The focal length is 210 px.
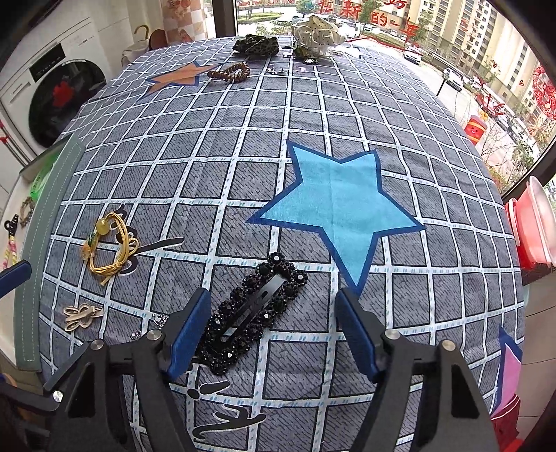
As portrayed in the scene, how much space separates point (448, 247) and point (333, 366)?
134mm

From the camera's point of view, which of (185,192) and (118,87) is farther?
(118,87)

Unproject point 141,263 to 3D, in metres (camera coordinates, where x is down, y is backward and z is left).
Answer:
(0.018, -0.130, 0.092)

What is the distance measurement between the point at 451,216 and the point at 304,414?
0.202 meters

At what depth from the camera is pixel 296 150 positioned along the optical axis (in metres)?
0.172

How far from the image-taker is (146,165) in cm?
16.9

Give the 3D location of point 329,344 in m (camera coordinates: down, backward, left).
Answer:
(0.063, -0.111, -0.034)

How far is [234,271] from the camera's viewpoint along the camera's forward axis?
12.9 cm

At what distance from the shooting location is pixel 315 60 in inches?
10.45

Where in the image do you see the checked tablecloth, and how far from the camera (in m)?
(313, 104), 0.206 m

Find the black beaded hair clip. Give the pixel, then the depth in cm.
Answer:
(255, 313), 11.5 cm

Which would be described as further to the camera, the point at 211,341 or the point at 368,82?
the point at 368,82

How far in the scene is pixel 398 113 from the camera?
21.1 centimetres

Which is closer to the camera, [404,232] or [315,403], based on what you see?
[315,403]

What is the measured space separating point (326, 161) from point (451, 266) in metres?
0.140

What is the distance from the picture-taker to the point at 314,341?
11.2cm

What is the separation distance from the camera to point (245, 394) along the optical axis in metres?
0.098

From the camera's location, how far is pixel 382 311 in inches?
4.63

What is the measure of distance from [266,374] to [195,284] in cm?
6.9
